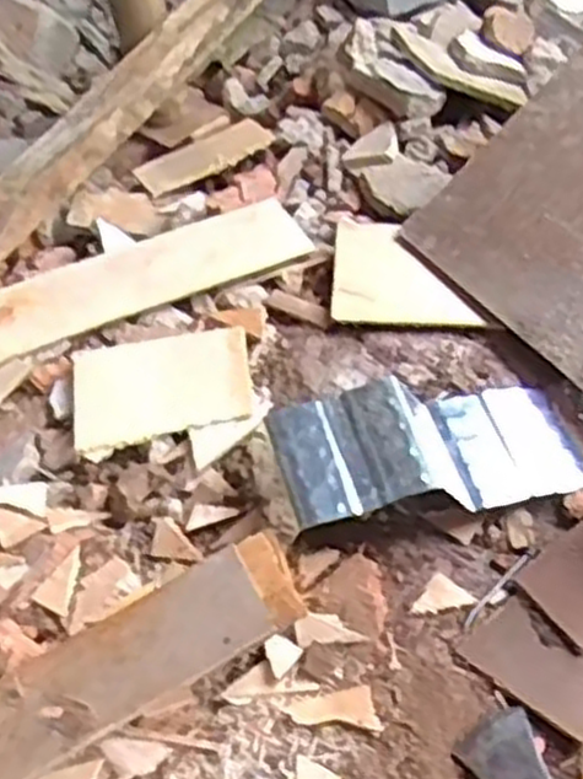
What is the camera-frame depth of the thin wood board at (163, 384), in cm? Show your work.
Edge pixels: (72, 407), (251, 377)
True size parallel to the image plane: about 18.1 cm
Apparent size = sqrt((251 - 72)^2 + (407 - 377)^2) = 181 px
Focal length: about 950 px
Depth = focal length * true size / apparent size = 950 * 18.1 / 181 = 95.0 cm
